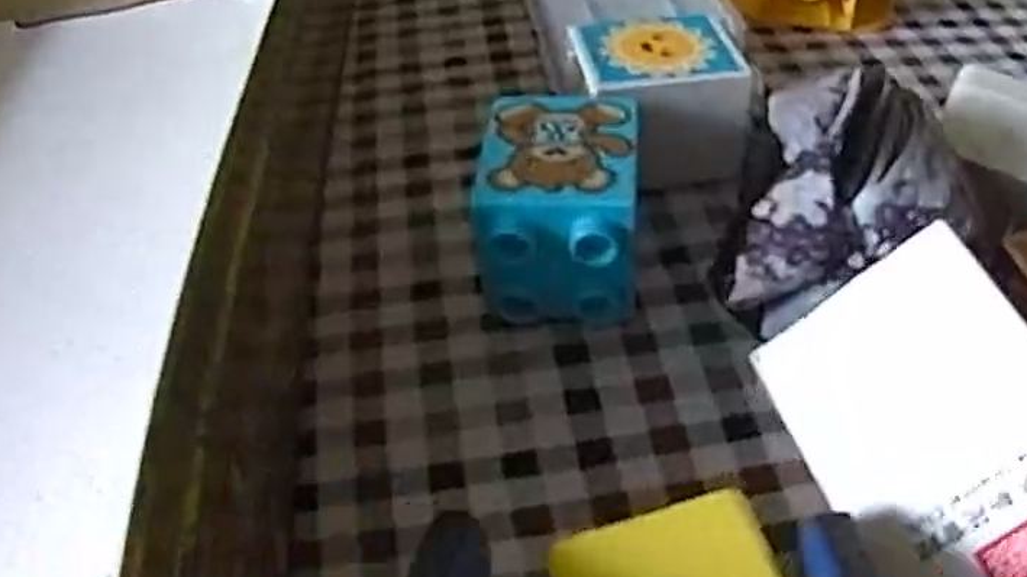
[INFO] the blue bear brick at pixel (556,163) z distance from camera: 17 centimetres
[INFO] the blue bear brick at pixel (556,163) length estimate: 5 centimetres
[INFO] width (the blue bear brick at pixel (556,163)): 3 centimetres
